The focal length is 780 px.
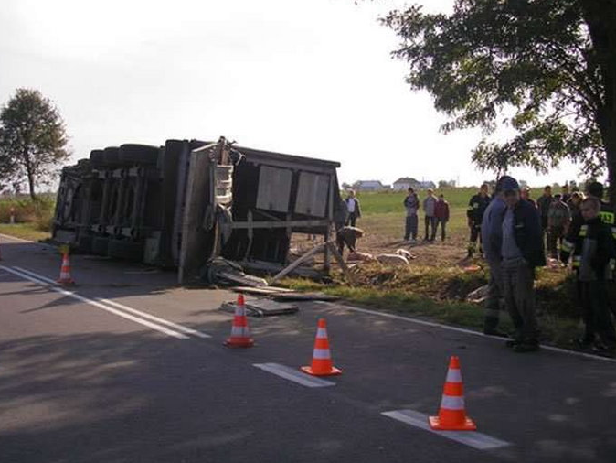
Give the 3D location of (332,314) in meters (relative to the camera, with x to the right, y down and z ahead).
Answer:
(0.36, 1.22, 11.58)

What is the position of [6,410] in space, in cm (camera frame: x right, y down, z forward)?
(-234, 139, 602)

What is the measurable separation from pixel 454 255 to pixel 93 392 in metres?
15.4

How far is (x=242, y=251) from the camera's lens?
56.2 feet

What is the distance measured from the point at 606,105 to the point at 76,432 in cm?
1117

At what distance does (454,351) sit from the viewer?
28.4 feet

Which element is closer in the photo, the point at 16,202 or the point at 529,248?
the point at 529,248

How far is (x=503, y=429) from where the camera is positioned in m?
5.68

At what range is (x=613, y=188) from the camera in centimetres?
1244

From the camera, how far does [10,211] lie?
46.1 metres

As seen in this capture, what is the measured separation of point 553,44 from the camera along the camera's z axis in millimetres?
13356

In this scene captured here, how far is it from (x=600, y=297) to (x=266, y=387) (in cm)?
403

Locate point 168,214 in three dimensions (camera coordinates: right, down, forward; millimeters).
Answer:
(-3046, -369, 17032)

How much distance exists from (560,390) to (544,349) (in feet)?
6.56

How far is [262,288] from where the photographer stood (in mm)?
14263

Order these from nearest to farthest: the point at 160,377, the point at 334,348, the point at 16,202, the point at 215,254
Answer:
the point at 160,377 → the point at 334,348 → the point at 215,254 → the point at 16,202

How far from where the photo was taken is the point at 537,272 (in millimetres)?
14191

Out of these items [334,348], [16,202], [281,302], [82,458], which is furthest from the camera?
[16,202]

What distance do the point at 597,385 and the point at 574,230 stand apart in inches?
99.0

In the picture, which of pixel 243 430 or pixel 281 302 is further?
pixel 281 302

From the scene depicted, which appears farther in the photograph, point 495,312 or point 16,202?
point 16,202

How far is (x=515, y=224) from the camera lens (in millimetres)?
8973

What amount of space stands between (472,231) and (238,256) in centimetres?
701
